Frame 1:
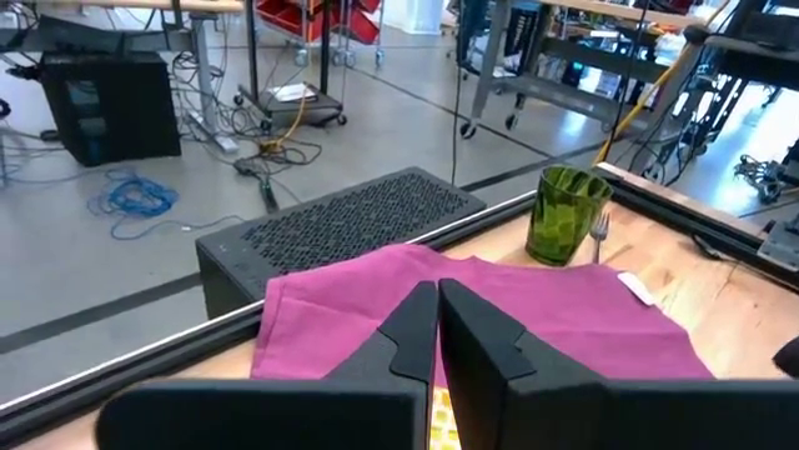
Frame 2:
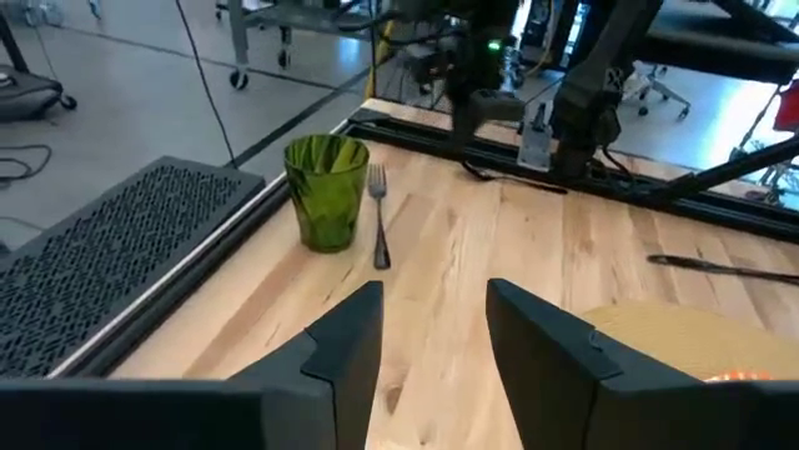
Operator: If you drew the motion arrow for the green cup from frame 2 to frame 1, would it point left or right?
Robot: Right
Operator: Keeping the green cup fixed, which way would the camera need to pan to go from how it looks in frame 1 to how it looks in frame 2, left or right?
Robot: Right
